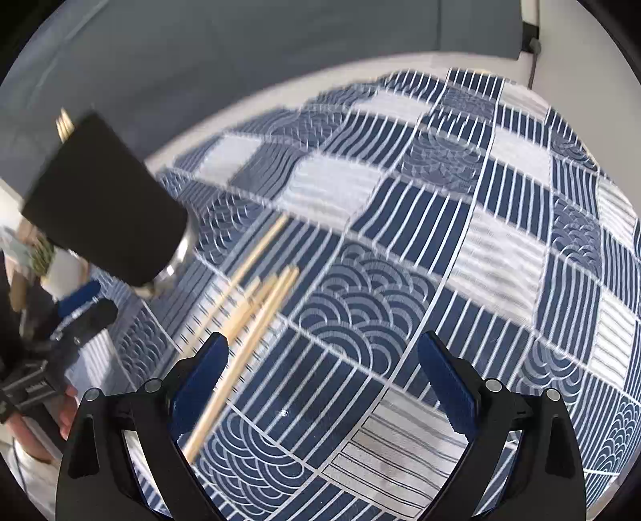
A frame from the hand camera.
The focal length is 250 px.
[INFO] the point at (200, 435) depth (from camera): 0.138 metres
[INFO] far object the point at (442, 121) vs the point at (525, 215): The point at (442, 121)
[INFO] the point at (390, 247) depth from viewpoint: 0.167 metres
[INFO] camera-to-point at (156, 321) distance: 0.192 metres
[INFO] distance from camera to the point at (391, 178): 0.192 metres
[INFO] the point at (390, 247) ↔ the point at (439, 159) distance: 0.105 metres
